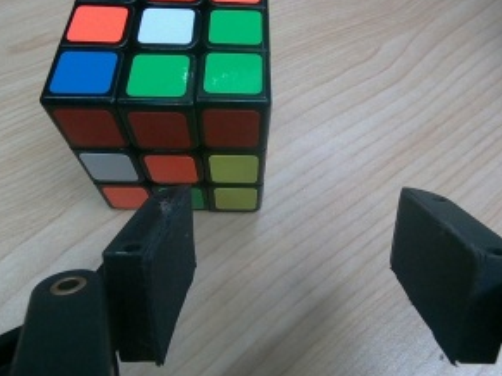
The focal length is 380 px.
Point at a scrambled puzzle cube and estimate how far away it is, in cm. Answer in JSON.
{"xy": [163, 106], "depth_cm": 9.0}
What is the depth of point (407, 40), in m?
0.190
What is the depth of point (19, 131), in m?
0.152
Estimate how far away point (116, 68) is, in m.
0.093
